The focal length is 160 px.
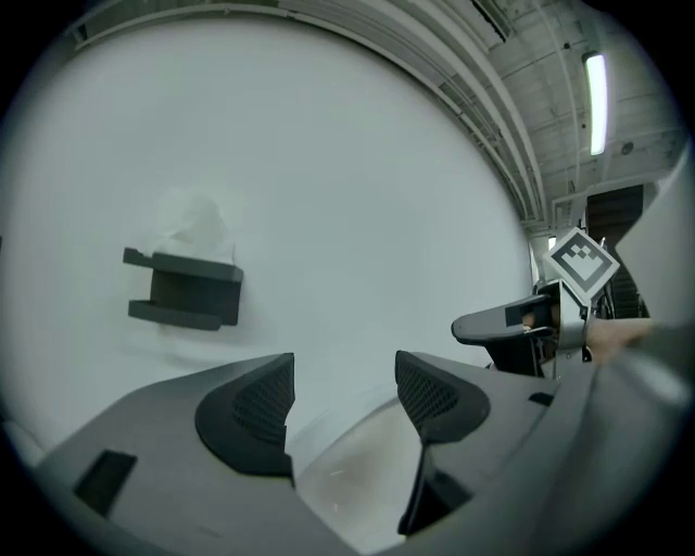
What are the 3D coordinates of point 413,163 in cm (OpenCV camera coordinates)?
(24.9, -41.5, 51.2)

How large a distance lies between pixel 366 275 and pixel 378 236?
0.11 metres

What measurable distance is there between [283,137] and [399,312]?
0.52 meters

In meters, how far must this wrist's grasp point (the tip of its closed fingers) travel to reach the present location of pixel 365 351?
0.28

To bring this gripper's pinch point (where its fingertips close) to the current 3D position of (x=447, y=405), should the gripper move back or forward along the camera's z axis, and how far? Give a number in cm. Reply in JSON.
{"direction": "back", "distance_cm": 5.9}

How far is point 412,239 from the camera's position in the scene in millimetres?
462

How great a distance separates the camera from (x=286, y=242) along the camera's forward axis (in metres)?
0.30

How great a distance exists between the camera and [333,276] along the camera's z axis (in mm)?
342

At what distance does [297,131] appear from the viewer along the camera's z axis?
32.0cm

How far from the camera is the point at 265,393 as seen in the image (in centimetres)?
5.6

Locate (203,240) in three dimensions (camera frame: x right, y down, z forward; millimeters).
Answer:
(-206, -51, 192)

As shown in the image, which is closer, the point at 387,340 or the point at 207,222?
the point at 207,222

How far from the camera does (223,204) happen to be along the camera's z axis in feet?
0.82

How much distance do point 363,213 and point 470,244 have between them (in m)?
0.62

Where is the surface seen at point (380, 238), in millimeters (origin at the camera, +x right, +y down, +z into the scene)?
(89, -95, 407)

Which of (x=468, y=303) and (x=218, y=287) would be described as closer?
(x=218, y=287)

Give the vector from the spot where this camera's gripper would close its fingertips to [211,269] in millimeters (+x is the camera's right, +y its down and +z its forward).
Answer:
(-173, -60, 58)

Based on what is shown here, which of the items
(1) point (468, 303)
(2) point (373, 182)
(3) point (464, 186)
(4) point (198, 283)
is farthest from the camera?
(3) point (464, 186)

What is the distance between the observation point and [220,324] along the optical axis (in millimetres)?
186

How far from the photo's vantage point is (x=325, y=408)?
30.6 centimetres

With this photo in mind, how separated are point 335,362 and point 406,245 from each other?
0.36 m

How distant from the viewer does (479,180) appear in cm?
90.0

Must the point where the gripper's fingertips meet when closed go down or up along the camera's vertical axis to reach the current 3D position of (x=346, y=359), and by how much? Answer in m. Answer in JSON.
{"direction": "down", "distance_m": 0.135}

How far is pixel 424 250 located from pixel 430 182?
0.991 feet

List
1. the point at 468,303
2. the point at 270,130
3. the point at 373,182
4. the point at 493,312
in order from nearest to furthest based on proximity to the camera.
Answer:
the point at 493,312 < the point at 270,130 < the point at 373,182 < the point at 468,303

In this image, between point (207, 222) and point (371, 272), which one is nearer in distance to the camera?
point (207, 222)

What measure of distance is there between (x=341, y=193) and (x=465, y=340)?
369 mm
